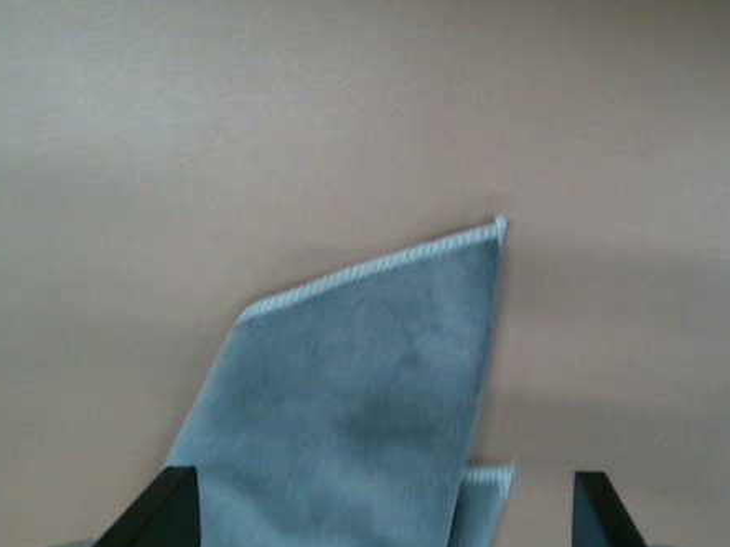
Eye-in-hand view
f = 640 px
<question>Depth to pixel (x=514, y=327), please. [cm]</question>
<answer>Roughly 31 cm.</answer>
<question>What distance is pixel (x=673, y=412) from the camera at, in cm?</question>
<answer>It's roughly 30 cm from the lens.</answer>
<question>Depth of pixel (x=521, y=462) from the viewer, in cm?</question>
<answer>About 32 cm.</answer>
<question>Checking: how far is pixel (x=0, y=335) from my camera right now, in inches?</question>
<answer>Its depth is about 13 in.</answer>
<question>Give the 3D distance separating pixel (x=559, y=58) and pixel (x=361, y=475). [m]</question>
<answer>roughly 0.22 m</answer>
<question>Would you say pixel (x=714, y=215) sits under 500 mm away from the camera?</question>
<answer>yep</answer>
